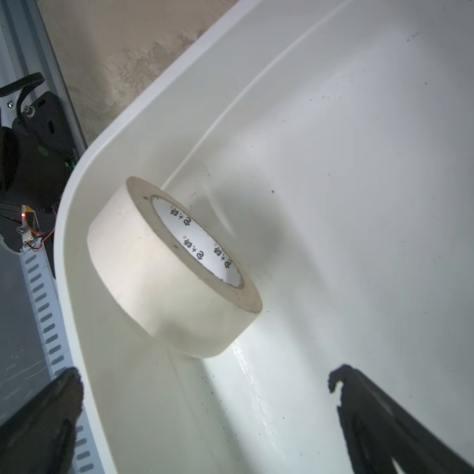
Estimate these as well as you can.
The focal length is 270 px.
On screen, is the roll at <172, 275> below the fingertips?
no

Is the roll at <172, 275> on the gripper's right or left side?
left

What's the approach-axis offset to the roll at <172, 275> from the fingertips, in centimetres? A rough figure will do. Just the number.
4

